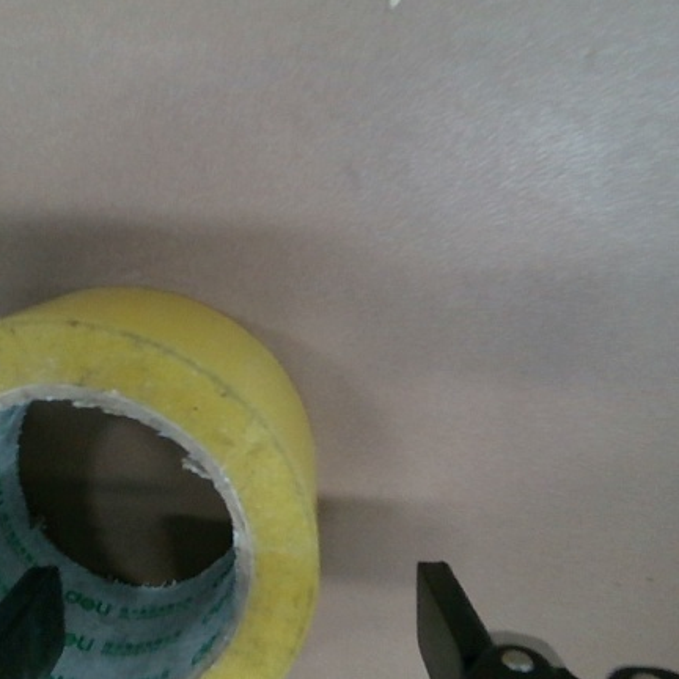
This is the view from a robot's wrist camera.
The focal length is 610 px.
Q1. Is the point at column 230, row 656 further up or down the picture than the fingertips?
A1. down

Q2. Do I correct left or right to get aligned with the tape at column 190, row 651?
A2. left

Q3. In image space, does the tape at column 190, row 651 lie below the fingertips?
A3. yes

